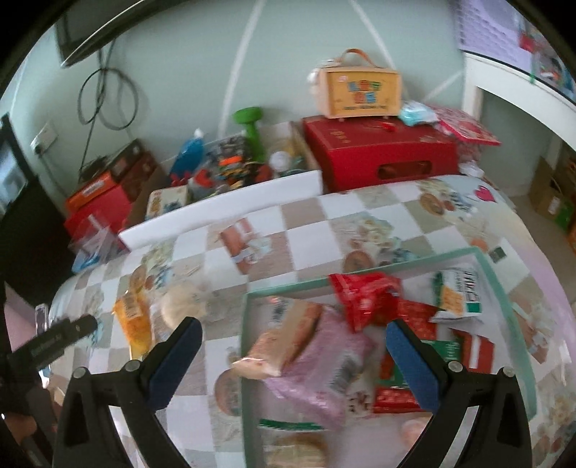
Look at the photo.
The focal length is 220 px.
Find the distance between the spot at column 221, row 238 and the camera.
approx. 0.323m
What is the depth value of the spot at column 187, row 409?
approx. 0.181m
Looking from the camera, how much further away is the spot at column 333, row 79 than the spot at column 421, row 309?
approx. 0.176m
